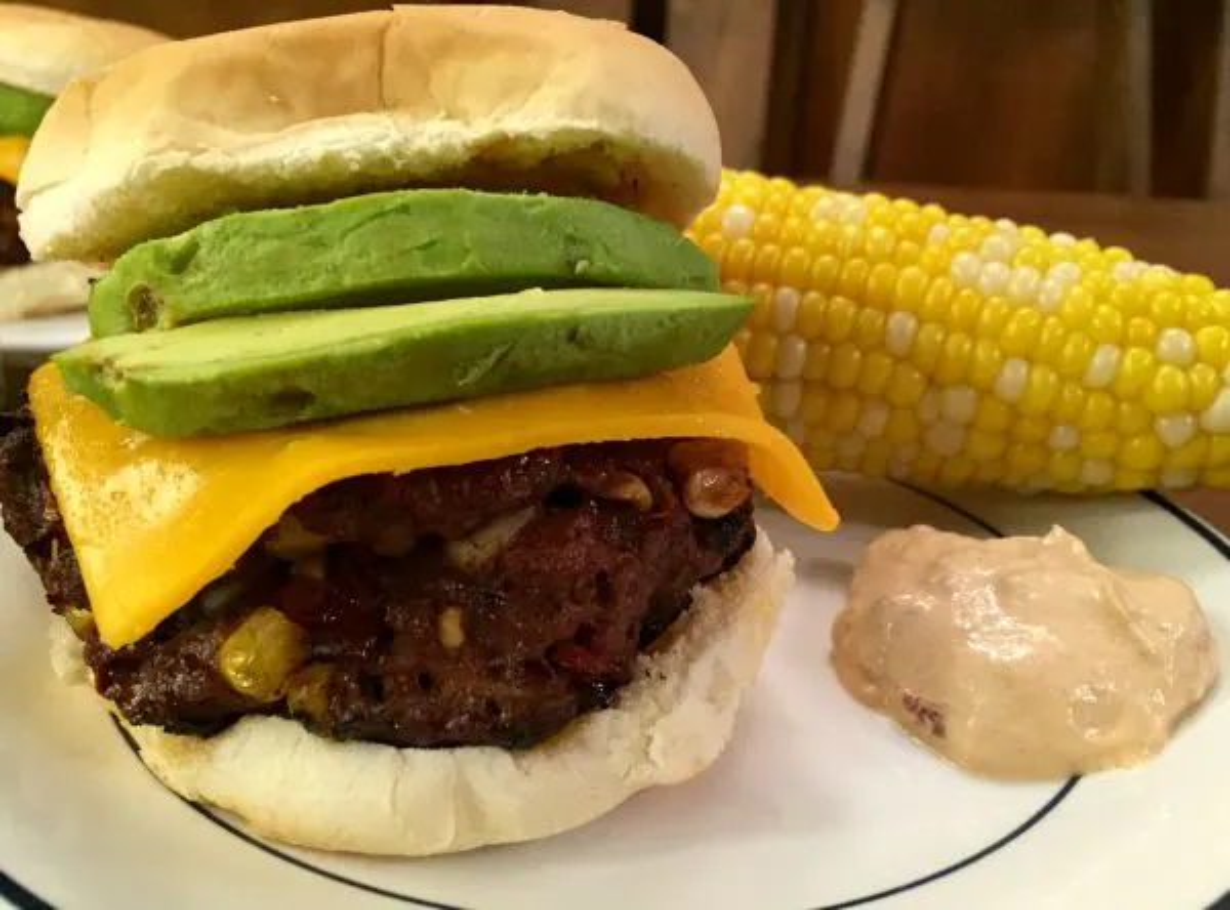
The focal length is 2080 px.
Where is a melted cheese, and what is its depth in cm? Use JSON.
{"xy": [257, 478], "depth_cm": 25.7}
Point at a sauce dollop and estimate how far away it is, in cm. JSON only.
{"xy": [1021, 650], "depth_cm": 31.3}
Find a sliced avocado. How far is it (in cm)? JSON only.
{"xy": [388, 357], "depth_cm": 25.1}
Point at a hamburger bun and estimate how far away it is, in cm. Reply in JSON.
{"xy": [490, 777], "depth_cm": 27.0}
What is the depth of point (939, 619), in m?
0.325
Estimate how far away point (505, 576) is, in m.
0.268
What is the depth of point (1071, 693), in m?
0.307
